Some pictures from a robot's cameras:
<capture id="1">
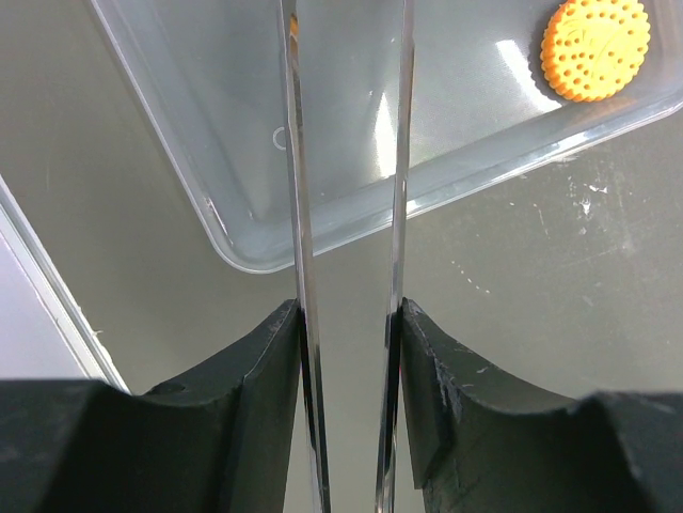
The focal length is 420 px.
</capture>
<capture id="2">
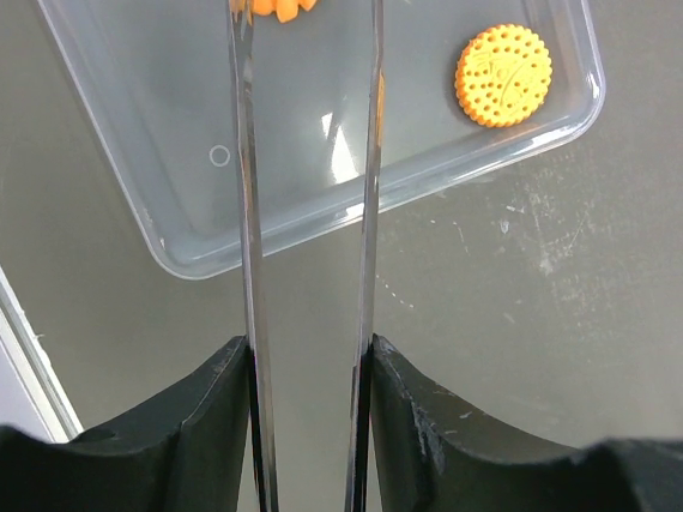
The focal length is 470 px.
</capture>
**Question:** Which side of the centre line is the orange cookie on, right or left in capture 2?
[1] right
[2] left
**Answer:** 1

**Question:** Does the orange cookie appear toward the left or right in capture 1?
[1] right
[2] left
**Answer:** 1

